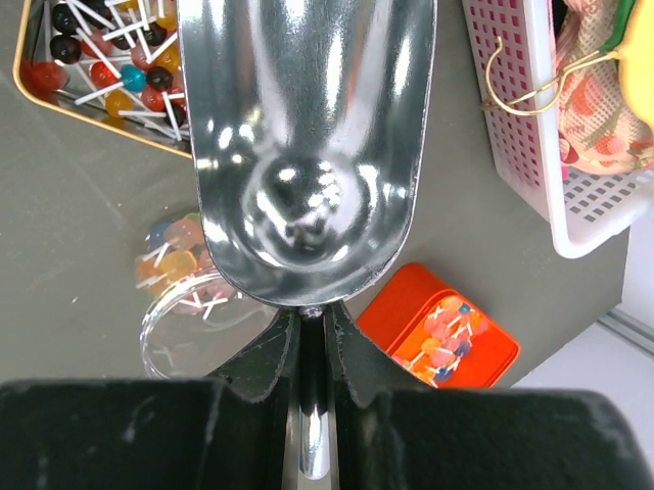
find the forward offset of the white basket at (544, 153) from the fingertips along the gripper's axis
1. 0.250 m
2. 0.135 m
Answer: 2.
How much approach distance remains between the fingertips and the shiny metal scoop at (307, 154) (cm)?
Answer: 1.2 cm.
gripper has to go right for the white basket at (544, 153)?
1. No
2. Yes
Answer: 2.
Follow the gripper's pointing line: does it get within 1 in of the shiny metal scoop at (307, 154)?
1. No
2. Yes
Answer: 1.
